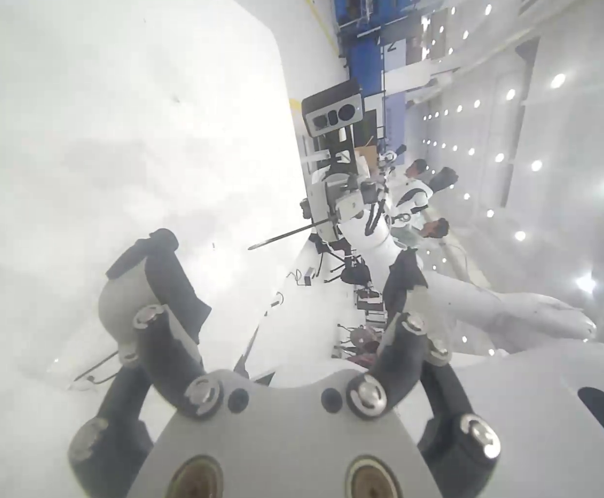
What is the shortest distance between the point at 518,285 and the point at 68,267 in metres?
6.130

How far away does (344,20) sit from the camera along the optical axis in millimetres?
4021

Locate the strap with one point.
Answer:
(283,235)

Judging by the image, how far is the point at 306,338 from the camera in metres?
2.599

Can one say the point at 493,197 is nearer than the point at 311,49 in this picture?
No

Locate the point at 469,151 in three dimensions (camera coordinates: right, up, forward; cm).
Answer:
(390.8, 230.2, 529.3)

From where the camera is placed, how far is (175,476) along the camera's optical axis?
0.153 feet

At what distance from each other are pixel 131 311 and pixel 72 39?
11.05 inches

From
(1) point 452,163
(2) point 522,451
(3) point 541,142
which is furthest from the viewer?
(1) point 452,163

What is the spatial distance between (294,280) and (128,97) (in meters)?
2.179

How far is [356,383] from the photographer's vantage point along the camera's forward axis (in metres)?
0.062

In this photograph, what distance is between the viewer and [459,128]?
5.235m

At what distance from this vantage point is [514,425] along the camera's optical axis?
28.2 centimetres

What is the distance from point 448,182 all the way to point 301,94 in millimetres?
1896

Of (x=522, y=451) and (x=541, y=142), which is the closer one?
(x=522, y=451)

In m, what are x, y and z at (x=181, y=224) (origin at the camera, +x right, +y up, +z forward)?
(-0.165, 0.033, 0.288)

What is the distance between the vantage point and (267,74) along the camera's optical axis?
1.708ft

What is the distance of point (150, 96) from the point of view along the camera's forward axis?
24.9 cm
